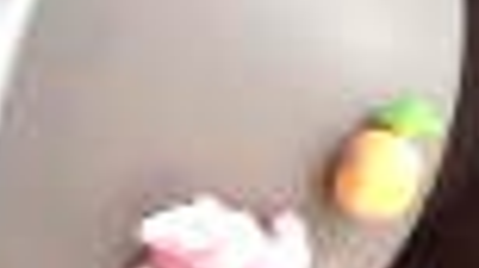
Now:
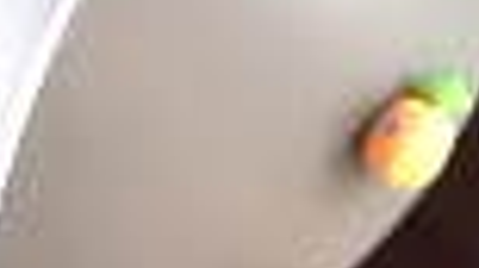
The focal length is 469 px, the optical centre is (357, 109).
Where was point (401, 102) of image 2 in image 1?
[362, 136]
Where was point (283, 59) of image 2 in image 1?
[235, 114]
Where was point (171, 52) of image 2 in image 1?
[128, 124]
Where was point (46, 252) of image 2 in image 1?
out of view
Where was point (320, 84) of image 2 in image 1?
[277, 132]
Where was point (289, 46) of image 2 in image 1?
[238, 101]
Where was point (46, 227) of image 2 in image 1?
out of view
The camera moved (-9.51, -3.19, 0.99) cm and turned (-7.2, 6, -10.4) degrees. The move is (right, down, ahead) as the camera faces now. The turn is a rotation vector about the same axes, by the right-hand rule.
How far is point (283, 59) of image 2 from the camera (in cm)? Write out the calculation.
In image 1: (235, 114)
Lens distortion: small
With the camera's turn undone = (235, 114) rotated by (7.2, -6, 10.4) degrees = (186, 26)
Shift in x = 186 - 283 = -97 px
Pixels from centre = 186 - 357 = -171 px
Depth = (focal length * move right - pixels from centre * move ahead) / shift = (469 * (-9.51) - (-171) * 0.99) / (-97) = (-4460.19 - (-169.29)) / (-97) = -4290.9 / (-97) = 44.2 cm
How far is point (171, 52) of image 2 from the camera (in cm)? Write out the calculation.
In image 1: (128, 124)
Lens distortion: too large to triangulate
Depth by eye: about 37.4 cm
